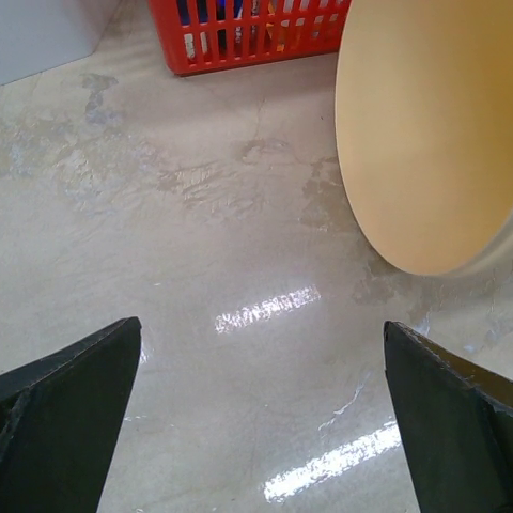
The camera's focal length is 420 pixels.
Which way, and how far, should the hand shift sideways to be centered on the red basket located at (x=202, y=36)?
Left: 60 millimeters

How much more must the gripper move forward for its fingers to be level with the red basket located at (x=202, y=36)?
301 millimeters

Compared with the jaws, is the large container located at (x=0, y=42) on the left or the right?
Left

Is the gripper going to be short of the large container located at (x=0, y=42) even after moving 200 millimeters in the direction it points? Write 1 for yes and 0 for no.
1

